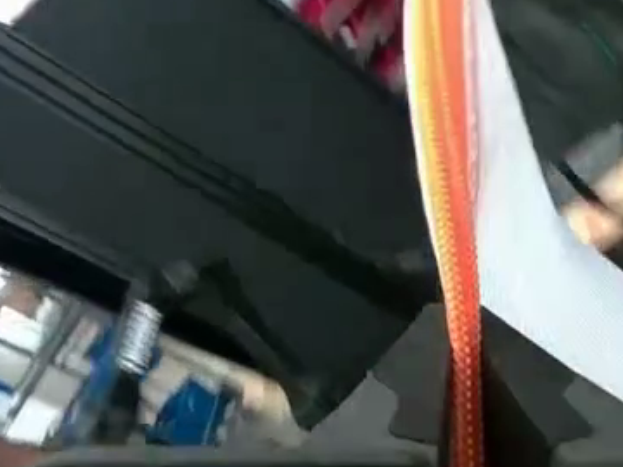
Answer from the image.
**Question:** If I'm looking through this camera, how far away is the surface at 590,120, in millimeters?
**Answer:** 248

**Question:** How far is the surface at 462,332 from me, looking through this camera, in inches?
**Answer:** 3.4

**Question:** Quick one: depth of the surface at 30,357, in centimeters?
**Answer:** 333.0

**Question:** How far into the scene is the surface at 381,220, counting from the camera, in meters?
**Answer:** 1.459

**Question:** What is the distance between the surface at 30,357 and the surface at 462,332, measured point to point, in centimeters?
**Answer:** 364.8

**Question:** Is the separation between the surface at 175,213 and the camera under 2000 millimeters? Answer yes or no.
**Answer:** Yes

